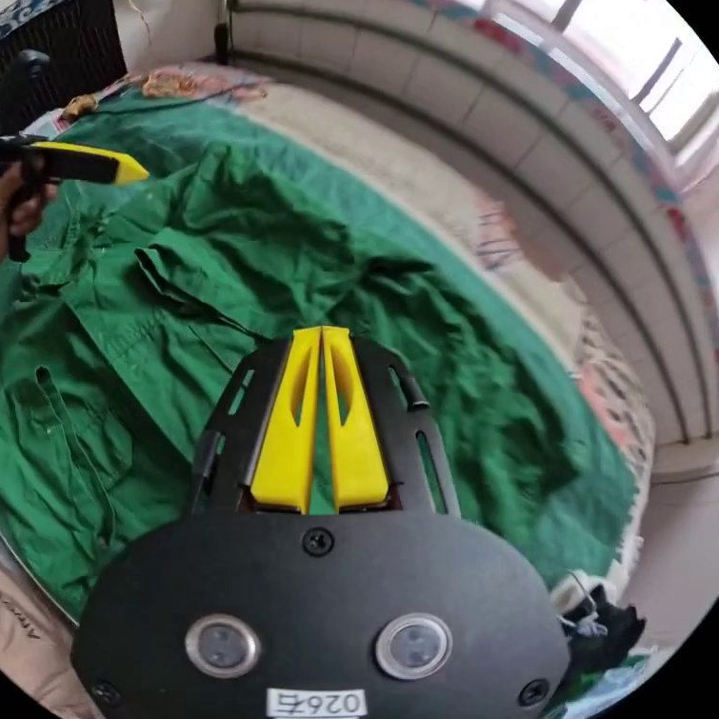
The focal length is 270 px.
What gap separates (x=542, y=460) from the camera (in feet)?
1.333

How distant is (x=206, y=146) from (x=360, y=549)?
64.2 centimetres

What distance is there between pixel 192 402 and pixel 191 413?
0.012m

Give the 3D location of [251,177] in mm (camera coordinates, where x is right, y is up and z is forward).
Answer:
(-155, 271, 323)

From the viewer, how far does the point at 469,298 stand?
396 mm

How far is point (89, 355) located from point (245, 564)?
334mm

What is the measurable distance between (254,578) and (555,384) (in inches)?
22.64

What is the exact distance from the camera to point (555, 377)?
454mm

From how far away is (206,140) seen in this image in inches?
14.82

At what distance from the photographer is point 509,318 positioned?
0.448m

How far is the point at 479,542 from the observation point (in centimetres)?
4.9

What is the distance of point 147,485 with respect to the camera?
209 millimetres

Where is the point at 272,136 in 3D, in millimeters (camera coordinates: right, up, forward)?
(-168, 460, 419)

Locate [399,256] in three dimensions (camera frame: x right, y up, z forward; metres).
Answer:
(0.058, 0.142, 0.358)

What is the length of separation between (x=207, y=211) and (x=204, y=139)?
0.258 metres

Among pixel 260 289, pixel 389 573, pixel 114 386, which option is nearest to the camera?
pixel 389 573

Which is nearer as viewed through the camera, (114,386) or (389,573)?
(389,573)

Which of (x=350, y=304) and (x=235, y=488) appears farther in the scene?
(x=350, y=304)

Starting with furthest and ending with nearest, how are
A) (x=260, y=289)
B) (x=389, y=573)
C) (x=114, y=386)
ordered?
(x=260, y=289), (x=114, y=386), (x=389, y=573)

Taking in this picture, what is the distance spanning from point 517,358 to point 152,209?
24.96 inches

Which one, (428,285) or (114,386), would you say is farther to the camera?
(428,285)

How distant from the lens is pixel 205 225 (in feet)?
1.018

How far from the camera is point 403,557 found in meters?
0.046
